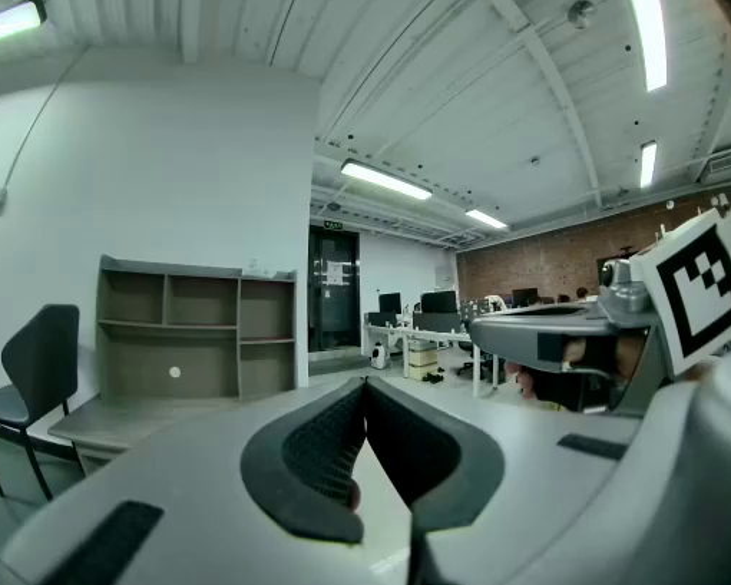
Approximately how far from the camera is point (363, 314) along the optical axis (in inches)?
166.67

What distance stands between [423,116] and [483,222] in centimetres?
324.5

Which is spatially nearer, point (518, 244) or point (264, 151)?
point (264, 151)

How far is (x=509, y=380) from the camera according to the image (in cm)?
262.8

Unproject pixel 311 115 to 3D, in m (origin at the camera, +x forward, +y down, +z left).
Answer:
(1.190, -1.225, 0.369)

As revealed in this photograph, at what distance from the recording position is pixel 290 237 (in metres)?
1.097

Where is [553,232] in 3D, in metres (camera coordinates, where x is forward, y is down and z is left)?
(3.660, -1.170, -4.011)

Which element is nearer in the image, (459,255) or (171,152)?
(171,152)

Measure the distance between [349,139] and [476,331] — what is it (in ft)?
8.203

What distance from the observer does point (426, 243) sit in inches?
205.98

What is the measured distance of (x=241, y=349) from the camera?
3.093 feet

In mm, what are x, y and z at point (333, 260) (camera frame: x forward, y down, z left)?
(4152, -629, 632)

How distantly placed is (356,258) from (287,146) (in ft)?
10.523

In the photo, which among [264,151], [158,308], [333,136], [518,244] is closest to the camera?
[158,308]

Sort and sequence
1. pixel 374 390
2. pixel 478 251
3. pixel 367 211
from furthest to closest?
pixel 478 251 → pixel 367 211 → pixel 374 390

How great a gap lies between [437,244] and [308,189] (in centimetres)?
462.8

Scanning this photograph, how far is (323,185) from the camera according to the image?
2.797 metres

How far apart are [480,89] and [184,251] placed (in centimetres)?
248.7

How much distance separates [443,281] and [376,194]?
3239mm

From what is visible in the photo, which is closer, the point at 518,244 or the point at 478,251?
the point at 518,244

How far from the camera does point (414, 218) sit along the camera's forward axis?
12.603ft

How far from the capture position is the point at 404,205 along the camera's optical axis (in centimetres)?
356.2

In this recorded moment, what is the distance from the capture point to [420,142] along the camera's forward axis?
205.2 centimetres
